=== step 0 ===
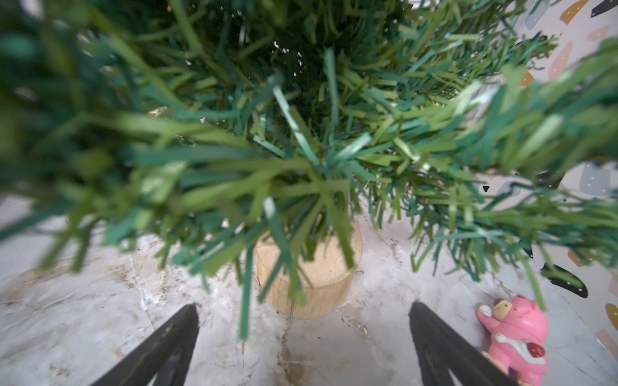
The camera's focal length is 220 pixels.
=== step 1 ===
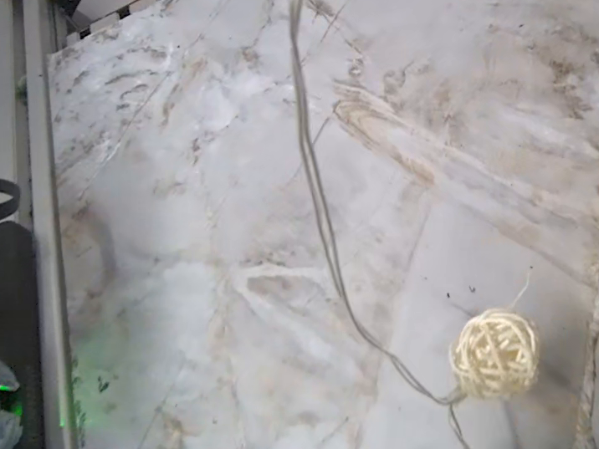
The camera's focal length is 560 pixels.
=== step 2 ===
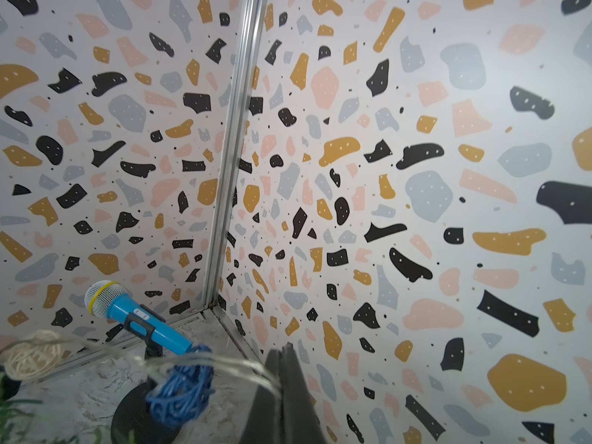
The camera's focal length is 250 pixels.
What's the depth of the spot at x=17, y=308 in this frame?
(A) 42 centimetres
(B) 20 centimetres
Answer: A
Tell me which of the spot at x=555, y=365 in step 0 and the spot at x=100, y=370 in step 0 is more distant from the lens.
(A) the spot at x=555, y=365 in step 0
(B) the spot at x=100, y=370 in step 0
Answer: A
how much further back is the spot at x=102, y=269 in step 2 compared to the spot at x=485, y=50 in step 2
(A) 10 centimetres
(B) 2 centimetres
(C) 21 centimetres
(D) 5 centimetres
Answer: C
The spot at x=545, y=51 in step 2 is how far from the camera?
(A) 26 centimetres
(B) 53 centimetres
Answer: A
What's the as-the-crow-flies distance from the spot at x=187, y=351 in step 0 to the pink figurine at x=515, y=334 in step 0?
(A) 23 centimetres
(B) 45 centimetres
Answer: A
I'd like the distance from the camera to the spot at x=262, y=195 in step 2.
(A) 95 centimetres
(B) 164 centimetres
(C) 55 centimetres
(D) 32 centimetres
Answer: C
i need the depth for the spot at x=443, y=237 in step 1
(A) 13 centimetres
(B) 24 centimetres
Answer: B
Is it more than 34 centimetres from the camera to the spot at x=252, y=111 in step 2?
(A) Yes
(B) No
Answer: A
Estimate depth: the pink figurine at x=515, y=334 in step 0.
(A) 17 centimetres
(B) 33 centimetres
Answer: A
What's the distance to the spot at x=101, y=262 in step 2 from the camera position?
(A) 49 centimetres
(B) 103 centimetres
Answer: A
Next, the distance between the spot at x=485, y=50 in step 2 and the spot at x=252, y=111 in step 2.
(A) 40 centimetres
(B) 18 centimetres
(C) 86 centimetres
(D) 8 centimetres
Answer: A
